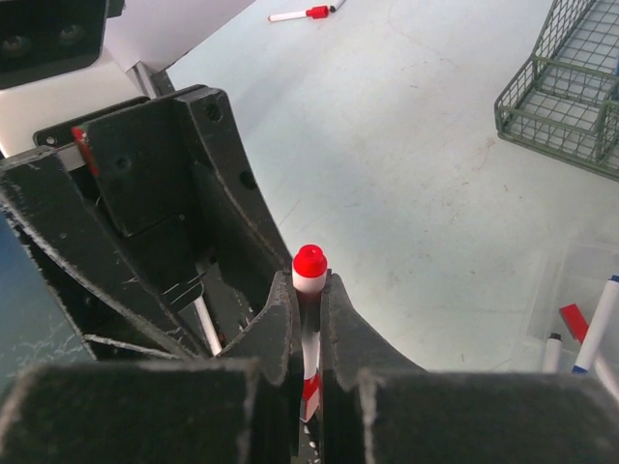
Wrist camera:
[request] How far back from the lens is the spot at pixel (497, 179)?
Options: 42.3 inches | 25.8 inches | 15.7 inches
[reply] 15.7 inches
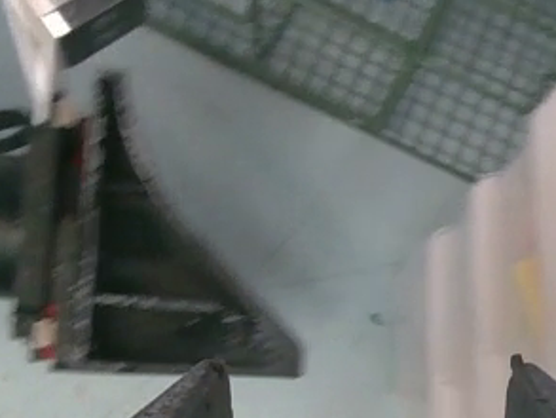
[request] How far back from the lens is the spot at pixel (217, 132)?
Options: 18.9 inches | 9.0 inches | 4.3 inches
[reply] 18.9 inches
